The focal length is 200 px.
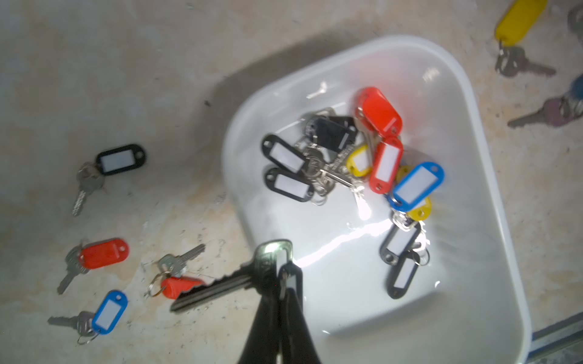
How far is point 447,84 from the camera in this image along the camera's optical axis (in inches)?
5.14

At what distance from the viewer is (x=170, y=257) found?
206 mm

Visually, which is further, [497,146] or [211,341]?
[211,341]

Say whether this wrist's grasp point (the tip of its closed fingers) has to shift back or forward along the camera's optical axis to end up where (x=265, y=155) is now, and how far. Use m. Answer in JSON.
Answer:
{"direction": "forward", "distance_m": 0.091}

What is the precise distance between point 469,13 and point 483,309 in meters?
0.239

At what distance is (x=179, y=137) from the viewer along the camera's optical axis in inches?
7.69

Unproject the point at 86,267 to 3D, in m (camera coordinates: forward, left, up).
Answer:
(0.207, 0.202, -0.082)

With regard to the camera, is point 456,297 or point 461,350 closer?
point 461,350

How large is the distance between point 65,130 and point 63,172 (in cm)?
3.8

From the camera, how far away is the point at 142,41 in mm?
188

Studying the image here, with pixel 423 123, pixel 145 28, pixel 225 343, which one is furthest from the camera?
pixel 225 343

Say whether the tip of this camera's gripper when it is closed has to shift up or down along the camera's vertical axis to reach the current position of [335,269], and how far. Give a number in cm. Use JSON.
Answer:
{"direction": "down", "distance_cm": 3.0}

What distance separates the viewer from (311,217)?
0.639 ft

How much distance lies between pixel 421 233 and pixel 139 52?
0.310 meters

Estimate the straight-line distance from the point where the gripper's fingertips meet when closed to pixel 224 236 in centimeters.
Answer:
12.4

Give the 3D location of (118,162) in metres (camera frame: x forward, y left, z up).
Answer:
(0.197, 0.161, 0.018)

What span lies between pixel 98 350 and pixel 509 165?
44.9 cm

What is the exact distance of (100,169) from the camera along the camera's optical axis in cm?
19.8

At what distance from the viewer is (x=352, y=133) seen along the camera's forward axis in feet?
0.602

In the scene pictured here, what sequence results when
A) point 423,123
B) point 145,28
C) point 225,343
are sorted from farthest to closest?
point 225,343 > point 145,28 > point 423,123

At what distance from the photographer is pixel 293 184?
186 mm

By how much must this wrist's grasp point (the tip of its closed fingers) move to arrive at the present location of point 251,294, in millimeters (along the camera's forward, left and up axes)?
(112, 34, -57)

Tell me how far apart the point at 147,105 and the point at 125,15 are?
7.7 cm

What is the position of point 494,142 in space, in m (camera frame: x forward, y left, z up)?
(0.189, -0.195, 0.034)

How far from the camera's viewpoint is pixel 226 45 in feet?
0.613

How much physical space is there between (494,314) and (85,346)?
0.388 meters

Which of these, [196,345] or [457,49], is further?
[196,345]
